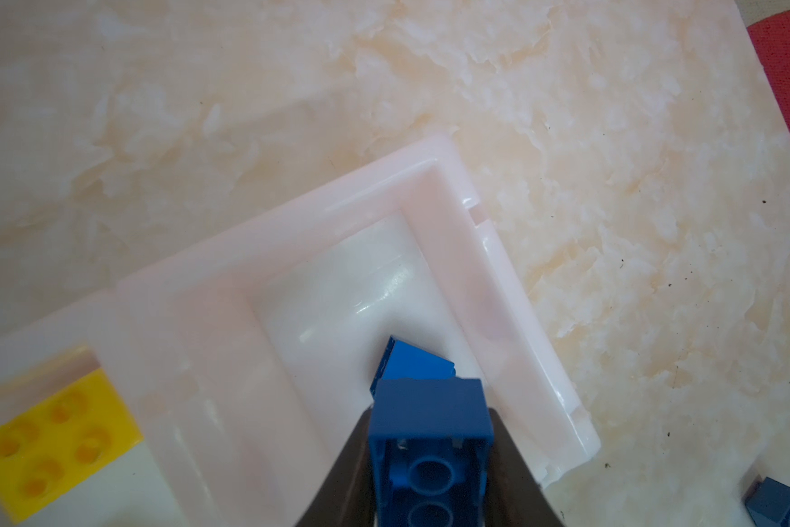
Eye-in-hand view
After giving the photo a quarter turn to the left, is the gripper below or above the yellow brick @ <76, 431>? Above.
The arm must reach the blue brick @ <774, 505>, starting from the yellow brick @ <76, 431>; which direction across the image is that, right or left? Right.
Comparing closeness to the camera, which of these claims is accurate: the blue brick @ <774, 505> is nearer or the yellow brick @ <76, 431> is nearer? The yellow brick is nearer.
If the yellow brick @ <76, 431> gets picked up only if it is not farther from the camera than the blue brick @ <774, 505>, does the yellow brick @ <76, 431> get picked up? Yes.
